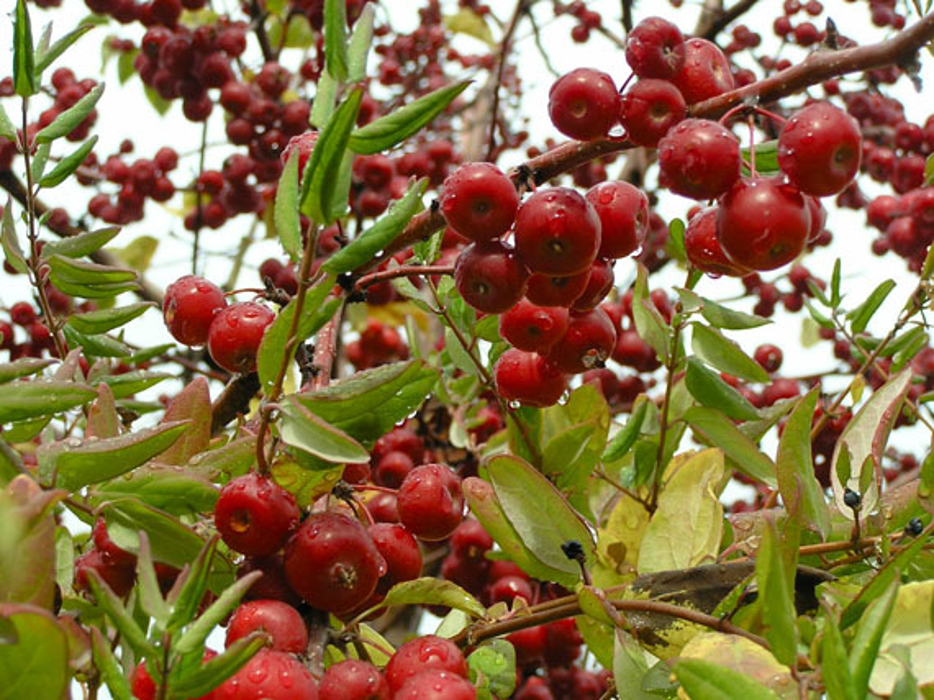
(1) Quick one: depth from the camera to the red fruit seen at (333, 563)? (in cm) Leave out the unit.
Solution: 20.3
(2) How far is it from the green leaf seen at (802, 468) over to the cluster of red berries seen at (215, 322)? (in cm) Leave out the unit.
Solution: 9.1
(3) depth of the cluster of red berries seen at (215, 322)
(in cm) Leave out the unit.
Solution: 23.7
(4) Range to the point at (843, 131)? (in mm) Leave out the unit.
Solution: 212
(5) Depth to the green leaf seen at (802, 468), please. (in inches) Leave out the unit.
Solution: 8.4
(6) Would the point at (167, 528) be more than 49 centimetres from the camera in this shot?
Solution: No
